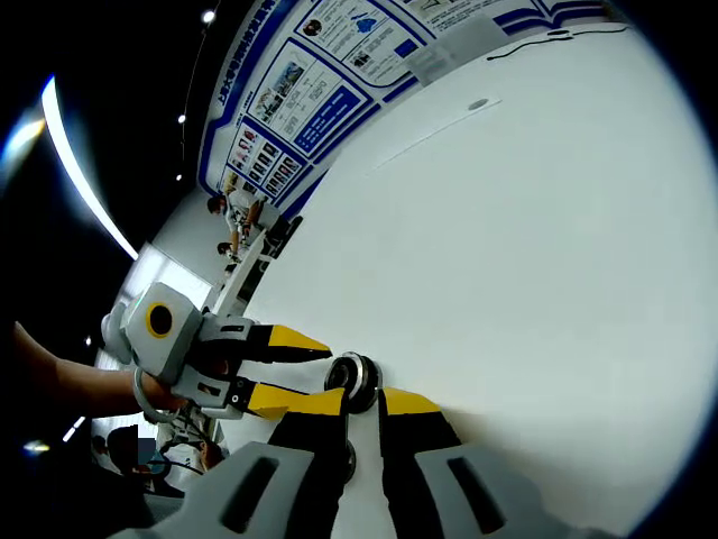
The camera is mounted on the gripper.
> How far from the spot at (376, 143) is the spot at (406, 252), in inches?
around 20.2 inches
> The spot at (310, 407) is how far from the camera, in inches?
around 3.2 inches
> Is it the case that the spot at (310, 138) lies farther from the camera than the spot at (254, 367)? Return a boolean.
true
> The spot at (376, 143) — depth, in inches?
around 23.0 inches
> which is deeper the spot at (307, 168) or the spot at (247, 184)
the spot at (247, 184)
> What's the range from the camera to the spot at (406, 252), in inches?
around 8.3 inches
> Any idea how far the spot at (254, 367) is from the spot at (247, 184), in inches?
around 147.1 inches
> If I drew a straight line from the spot at (310, 407) to the spot at (307, 168), how long would it be, in inches?
around 121.1 inches
